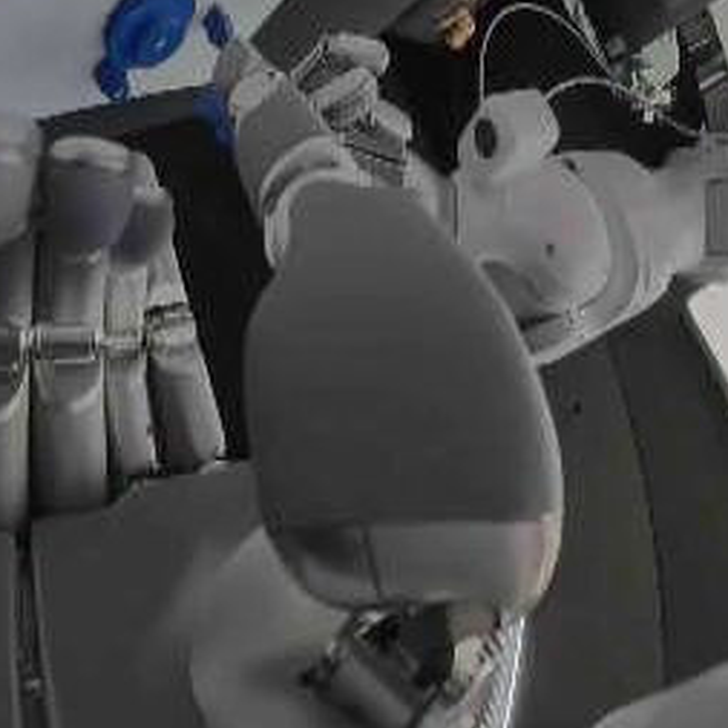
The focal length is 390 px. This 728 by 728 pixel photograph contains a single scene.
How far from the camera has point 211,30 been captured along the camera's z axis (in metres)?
0.20

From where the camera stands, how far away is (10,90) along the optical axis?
0.12 meters

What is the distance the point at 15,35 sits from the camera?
0.312ft

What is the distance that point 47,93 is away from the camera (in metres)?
0.15

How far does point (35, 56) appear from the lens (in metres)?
0.12
